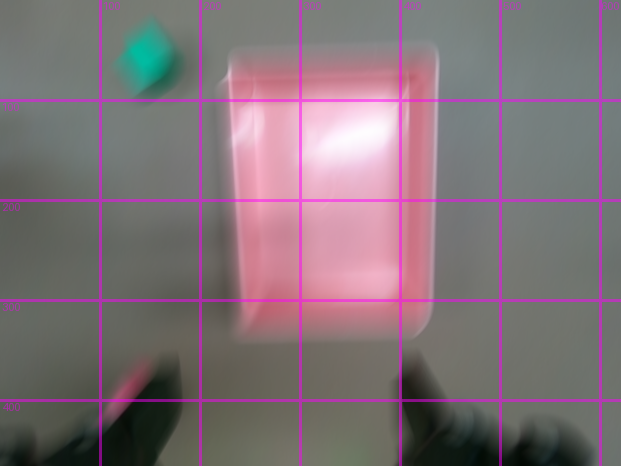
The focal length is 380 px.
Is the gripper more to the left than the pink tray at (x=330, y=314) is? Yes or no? Yes
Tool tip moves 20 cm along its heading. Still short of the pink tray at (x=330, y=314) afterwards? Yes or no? Yes
